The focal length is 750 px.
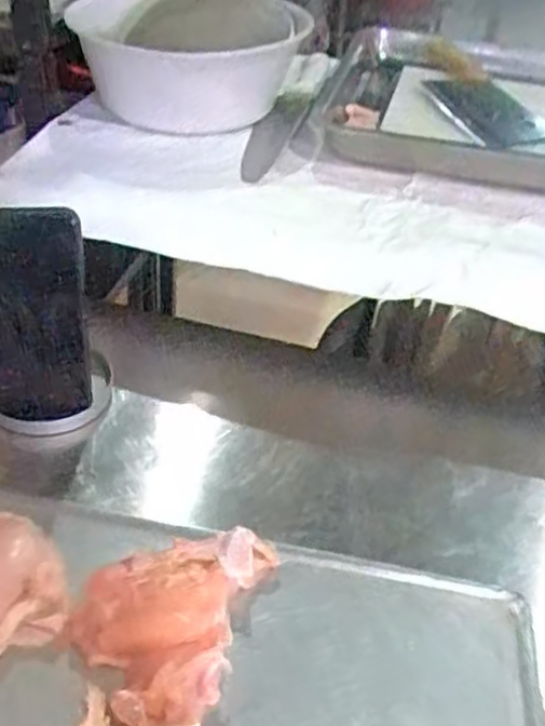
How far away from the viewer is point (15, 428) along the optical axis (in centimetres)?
59.9

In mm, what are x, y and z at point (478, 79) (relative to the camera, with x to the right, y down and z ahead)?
(261, -362, 1016)

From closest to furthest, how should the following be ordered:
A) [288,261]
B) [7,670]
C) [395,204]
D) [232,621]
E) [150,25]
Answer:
[7,670]
[232,621]
[288,261]
[395,204]
[150,25]

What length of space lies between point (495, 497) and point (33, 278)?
1.334 ft

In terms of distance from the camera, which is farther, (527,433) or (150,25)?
(150,25)

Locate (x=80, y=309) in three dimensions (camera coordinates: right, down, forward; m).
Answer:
(-0.165, -0.046, 0.635)

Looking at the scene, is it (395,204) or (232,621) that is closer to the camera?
(232,621)

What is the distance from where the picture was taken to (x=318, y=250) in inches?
26.60

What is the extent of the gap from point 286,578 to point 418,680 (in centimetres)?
10.3

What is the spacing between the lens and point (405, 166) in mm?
812

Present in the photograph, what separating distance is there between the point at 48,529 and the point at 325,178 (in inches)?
17.83

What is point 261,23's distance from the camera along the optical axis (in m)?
1.057

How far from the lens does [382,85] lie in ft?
3.484

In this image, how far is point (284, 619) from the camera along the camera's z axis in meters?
0.489

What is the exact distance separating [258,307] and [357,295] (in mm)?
90

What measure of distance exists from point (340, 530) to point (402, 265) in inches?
9.24

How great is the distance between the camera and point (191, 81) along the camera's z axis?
0.841 meters

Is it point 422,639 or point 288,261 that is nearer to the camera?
point 422,639

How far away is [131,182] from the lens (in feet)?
2.552

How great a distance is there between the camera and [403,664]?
47.4 centimetres

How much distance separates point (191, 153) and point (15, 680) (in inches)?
22.32

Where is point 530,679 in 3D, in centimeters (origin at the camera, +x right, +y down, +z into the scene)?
(15.8, 19.4, 47.3)

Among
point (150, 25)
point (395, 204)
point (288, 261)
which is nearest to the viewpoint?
point (288, 261)
